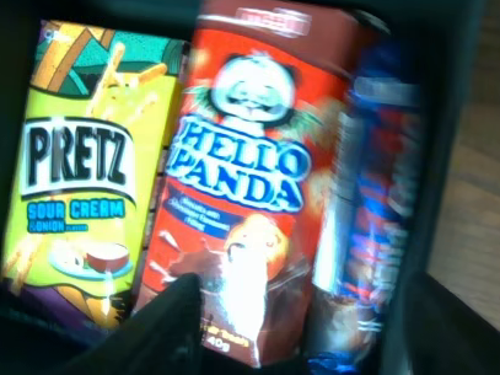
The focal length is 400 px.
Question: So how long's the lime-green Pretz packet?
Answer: 14.0cm

